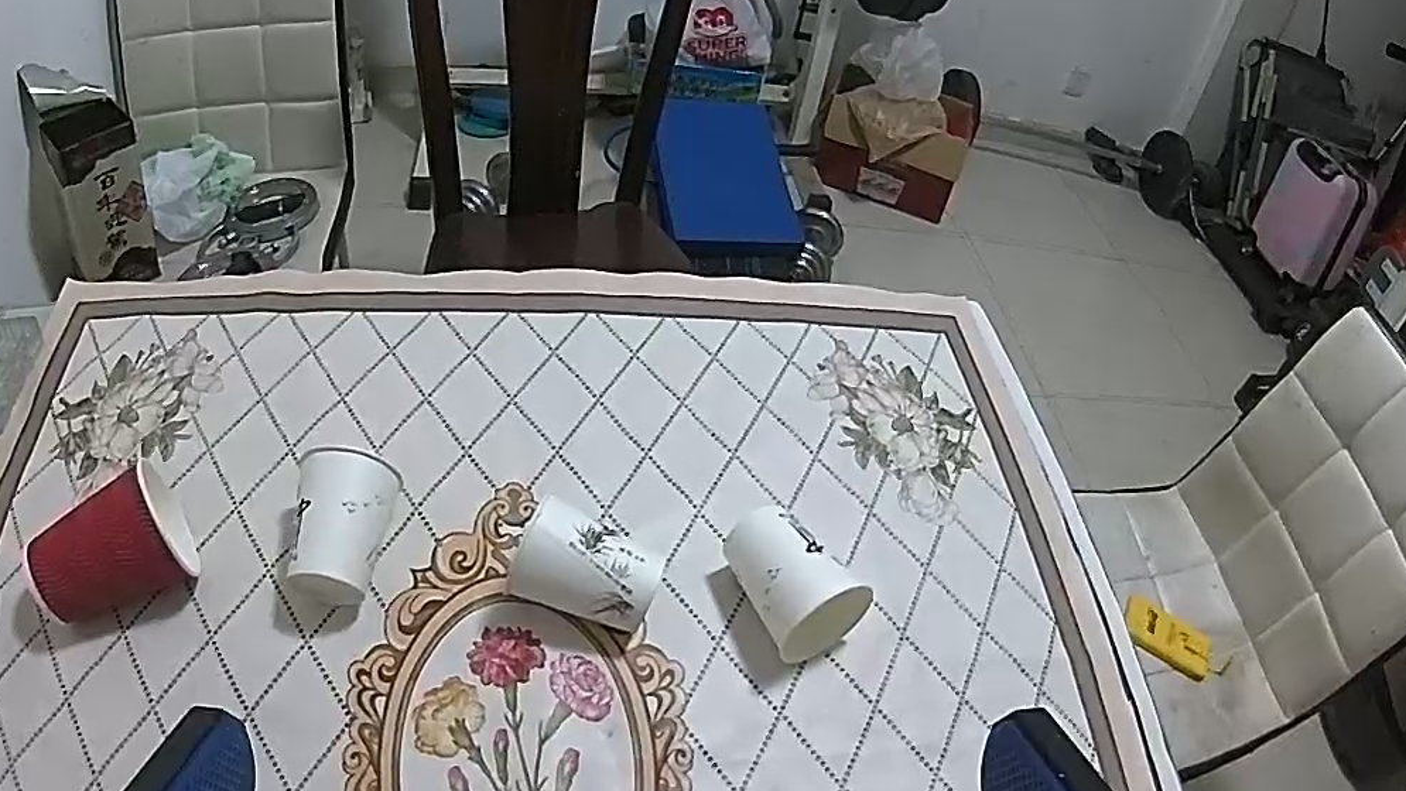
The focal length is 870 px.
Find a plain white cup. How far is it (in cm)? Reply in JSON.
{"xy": [796, 585], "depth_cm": 54.0}
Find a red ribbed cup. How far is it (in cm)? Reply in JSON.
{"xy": [110, 560], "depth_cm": 49.4}
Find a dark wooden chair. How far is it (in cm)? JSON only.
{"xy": [548, 72], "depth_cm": 123.1}
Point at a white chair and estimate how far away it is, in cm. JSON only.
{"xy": [1333, 510], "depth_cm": 84.4}
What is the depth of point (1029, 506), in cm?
68.2
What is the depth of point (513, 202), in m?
1.37
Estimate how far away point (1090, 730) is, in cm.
55.4
